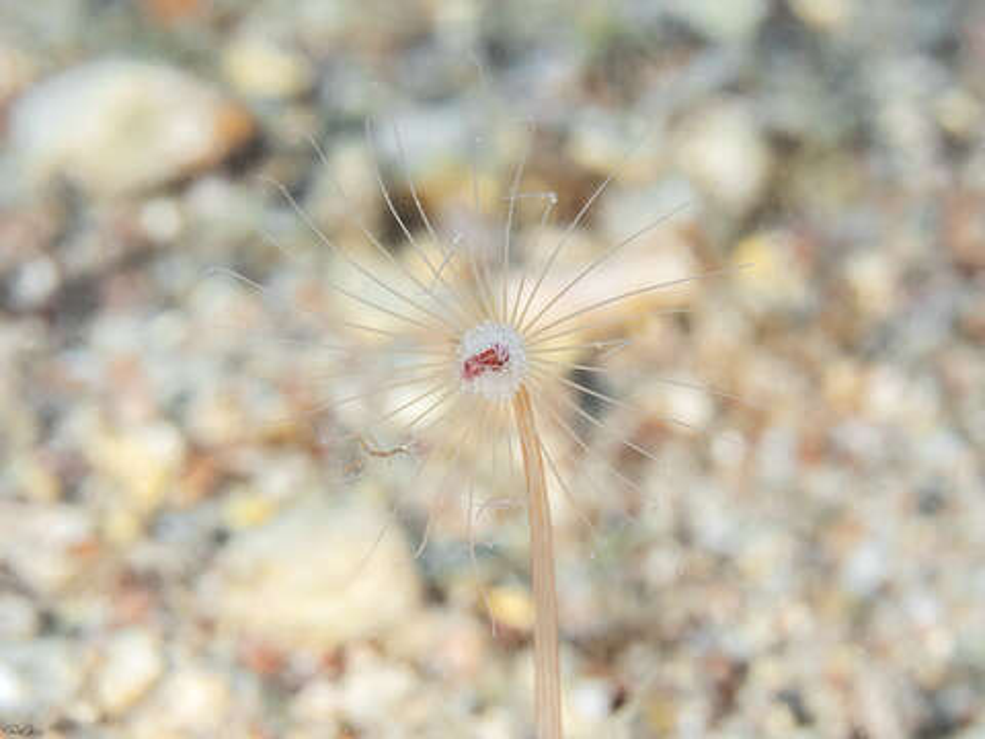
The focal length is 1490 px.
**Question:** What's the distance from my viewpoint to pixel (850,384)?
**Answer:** Depth: 4.4 inches.

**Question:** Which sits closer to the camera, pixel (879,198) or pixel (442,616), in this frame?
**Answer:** Pixel (442,616) is closer.

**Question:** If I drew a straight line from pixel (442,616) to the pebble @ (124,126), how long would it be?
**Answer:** 1.9 inches

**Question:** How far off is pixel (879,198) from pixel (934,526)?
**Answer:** The distance is about 1.2 inches.

